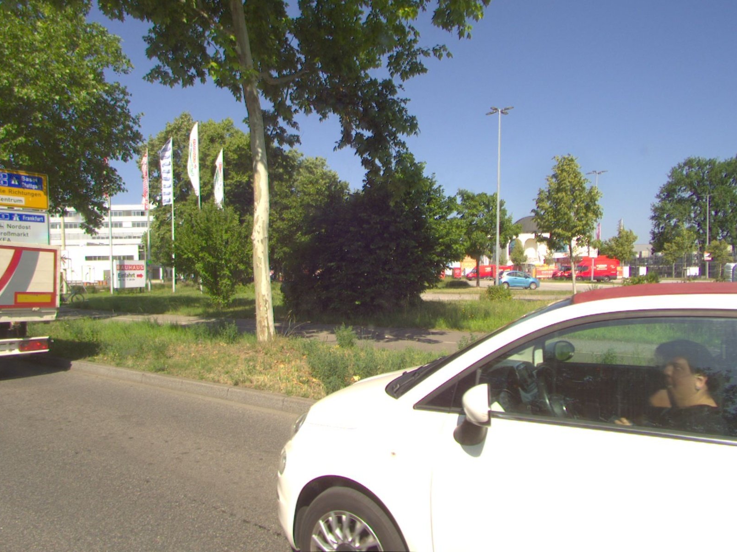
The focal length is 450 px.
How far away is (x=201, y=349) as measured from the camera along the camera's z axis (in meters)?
9.22

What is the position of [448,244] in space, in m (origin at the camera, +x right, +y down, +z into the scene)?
(2.70, -1.01, 15.31)

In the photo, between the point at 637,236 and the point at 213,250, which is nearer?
the point at 213,250

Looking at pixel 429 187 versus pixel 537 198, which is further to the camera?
pixel 537 198

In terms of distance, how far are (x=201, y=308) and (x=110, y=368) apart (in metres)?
12.8

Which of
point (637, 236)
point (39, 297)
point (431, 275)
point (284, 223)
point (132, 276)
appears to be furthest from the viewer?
point (637, 236)

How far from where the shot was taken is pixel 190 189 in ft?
180

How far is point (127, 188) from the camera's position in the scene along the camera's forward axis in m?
16.0

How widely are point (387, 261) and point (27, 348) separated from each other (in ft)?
35.1

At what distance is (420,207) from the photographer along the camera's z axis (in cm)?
1514

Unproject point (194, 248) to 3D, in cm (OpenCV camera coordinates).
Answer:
(-780, -119, 2013)

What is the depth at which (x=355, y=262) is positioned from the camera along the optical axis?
1502 centimetres

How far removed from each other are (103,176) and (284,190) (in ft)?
38.6

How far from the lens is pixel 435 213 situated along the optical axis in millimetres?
15669

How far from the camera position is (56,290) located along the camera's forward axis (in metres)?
7.83

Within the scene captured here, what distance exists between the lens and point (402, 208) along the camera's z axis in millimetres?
14054

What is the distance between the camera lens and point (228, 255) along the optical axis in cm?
2051

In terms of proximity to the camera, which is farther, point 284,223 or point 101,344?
point 284,223

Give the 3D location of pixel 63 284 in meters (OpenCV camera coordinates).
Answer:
(-5.23, 0.14, 7.63)

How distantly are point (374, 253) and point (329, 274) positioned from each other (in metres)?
3.05

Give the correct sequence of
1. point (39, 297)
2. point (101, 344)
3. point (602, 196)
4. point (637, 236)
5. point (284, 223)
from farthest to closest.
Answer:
point (637, 236), point (284, 223), point (602, 196), point (101, 344), point (39, 297)

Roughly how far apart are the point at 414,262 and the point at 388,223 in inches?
73.6

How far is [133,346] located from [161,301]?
18.4 meters
